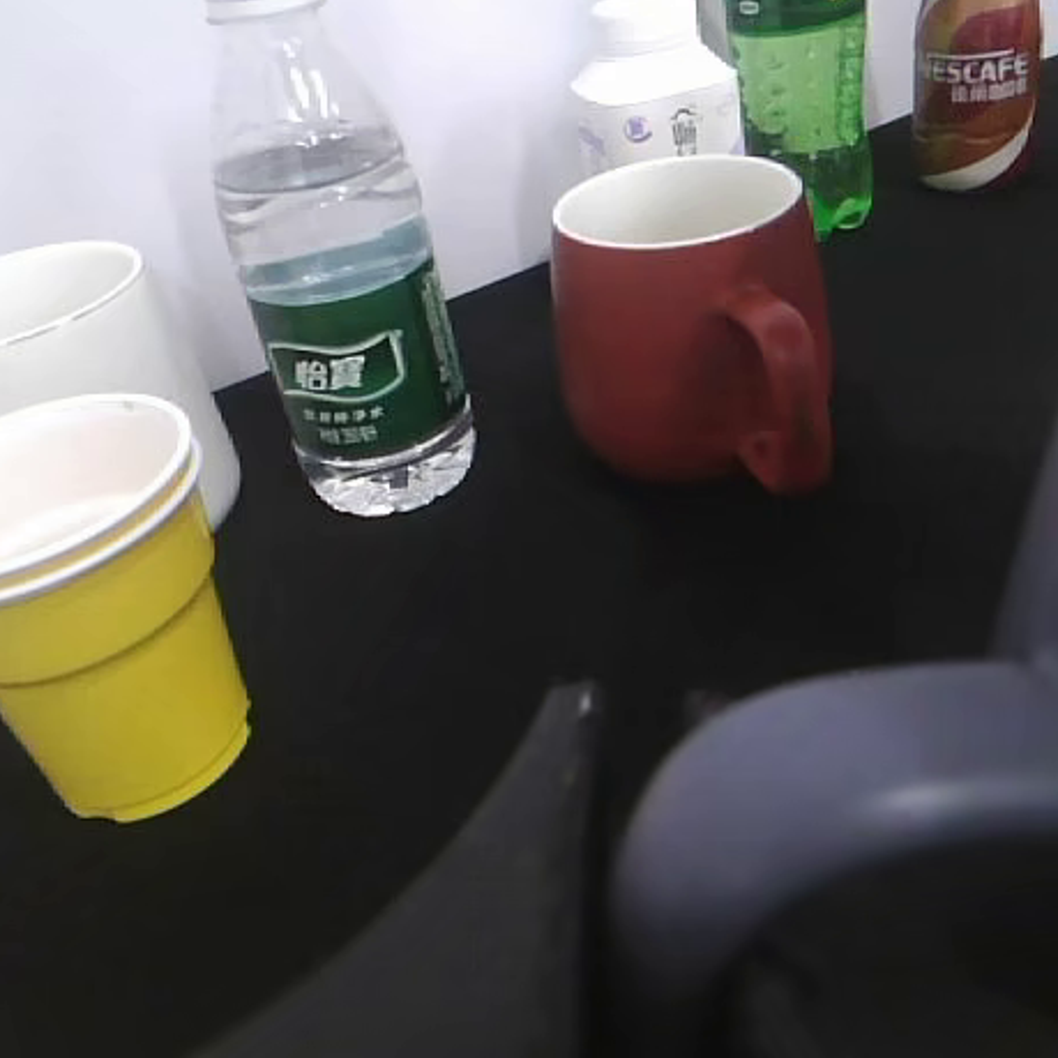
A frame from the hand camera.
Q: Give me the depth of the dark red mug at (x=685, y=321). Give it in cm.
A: In camera coordinates, the dark red mug at (x=685, y=321) has a depth of 32.2 cm.
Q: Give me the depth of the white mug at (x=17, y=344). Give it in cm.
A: In camera coordinates, the white mug at (x=17, y=344) has a depth of 31.3 cm.
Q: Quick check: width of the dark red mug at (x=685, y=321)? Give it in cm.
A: The dark red mug at (x=685, y=321) measures 8.3 cm across.
